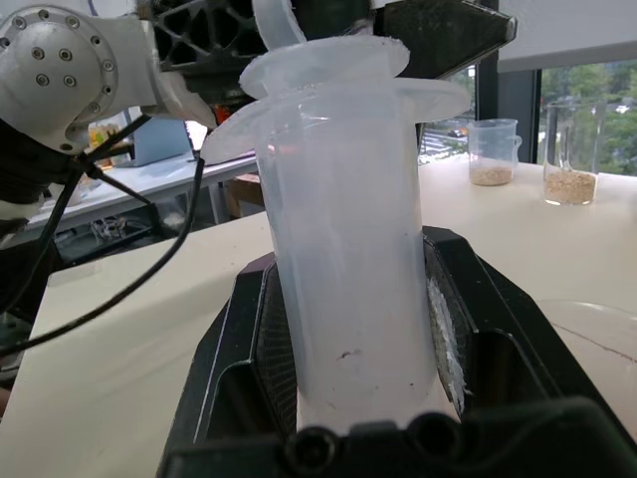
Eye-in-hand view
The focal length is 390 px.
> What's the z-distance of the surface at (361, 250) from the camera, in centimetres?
Around 7.7cm
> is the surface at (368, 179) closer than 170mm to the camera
Yes
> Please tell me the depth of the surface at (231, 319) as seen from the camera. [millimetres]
Around 72mm
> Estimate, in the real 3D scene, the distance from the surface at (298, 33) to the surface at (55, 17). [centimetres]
Around 15.4cm
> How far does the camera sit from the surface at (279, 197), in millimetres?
Around 81mm
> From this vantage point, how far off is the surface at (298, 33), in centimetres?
Around 8.4cm
